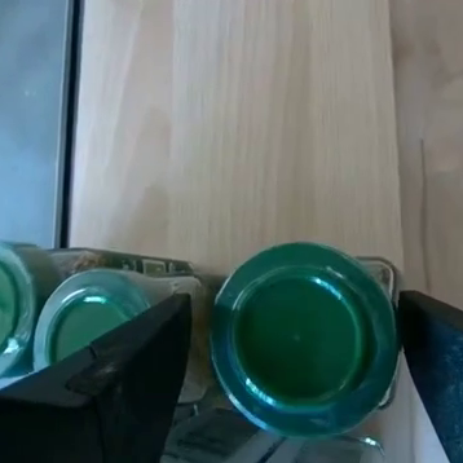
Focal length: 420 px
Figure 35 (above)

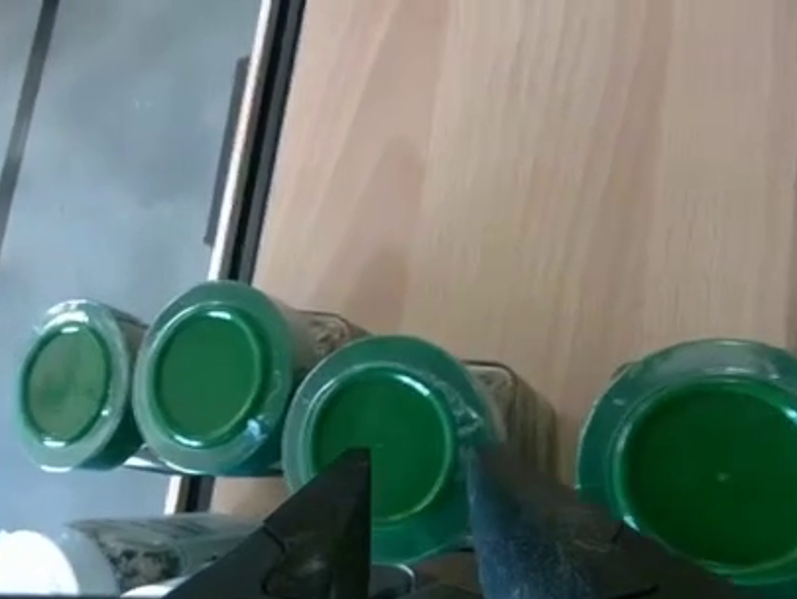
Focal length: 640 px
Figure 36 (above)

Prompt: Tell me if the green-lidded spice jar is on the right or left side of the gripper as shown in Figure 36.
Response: Left.

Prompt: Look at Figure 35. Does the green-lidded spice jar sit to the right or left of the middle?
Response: Right.

